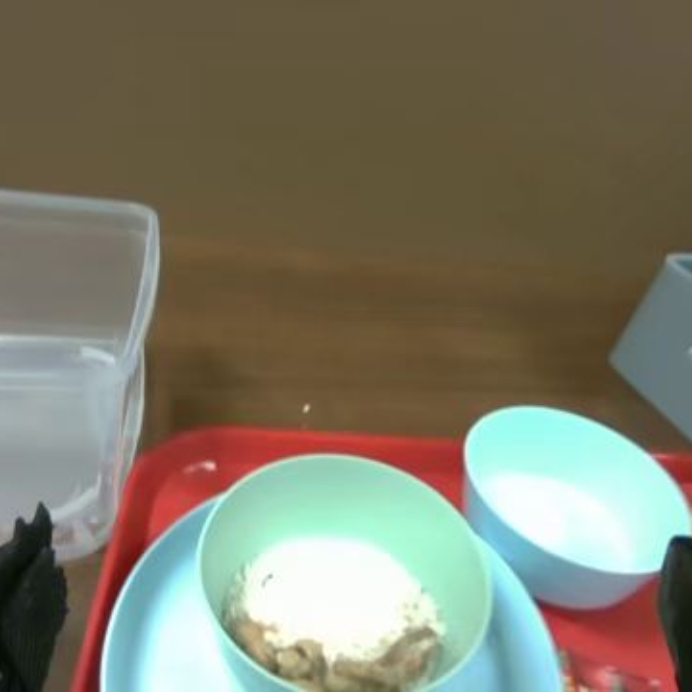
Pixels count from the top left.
depth of the light blue plate at pixel 160,644
In centimeters, please. A rough figure will do.
26cm
Judging by the image, how wide do you think the light blue bowl at pixel 579,512 is in centimeters? A rough figure will do.
12cm
How far from the camera would you say the light blue bowl at pixel 579,512 is in centimeters? A rough figure will do.
37cm
